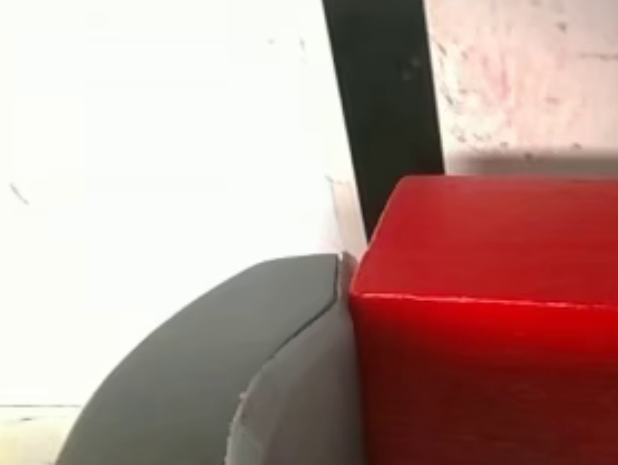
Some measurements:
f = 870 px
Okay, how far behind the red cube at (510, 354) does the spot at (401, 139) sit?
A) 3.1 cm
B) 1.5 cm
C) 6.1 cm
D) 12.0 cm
C

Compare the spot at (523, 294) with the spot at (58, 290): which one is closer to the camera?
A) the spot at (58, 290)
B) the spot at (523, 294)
B

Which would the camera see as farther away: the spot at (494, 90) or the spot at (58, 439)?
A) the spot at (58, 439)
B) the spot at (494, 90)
A

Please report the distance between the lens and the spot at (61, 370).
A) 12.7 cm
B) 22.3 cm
B

